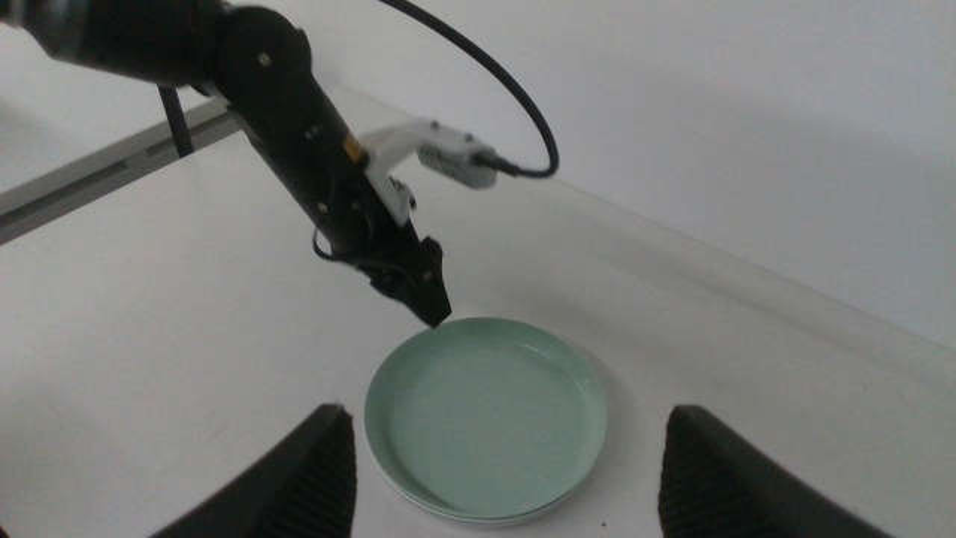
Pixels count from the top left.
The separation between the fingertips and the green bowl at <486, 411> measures 432 mm.
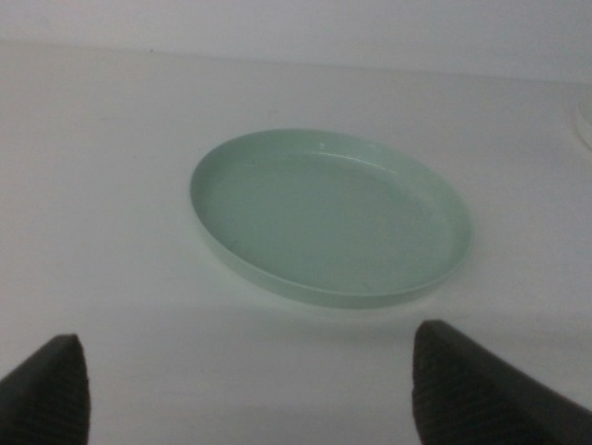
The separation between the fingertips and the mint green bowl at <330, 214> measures 272 mm.
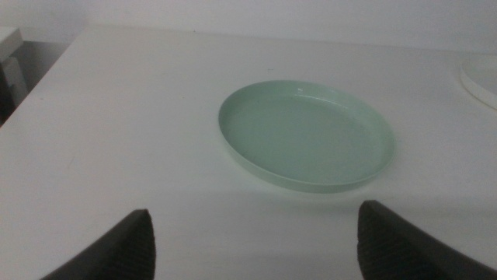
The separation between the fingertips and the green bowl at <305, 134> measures 271 mm.
